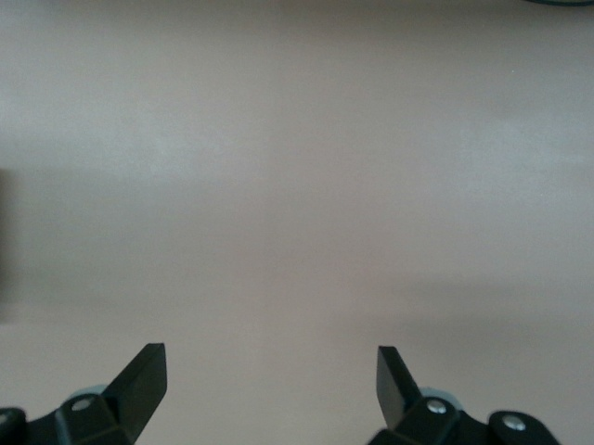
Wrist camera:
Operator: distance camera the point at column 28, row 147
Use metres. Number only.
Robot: 0.568
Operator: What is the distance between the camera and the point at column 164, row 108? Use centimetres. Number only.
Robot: 54.8
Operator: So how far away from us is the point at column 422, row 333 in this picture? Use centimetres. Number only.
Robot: 57.5
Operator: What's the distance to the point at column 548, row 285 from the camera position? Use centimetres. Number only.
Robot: 55.0
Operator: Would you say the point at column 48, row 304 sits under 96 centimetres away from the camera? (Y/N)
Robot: Y.
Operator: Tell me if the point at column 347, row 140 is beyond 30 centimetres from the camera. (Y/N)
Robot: Y.
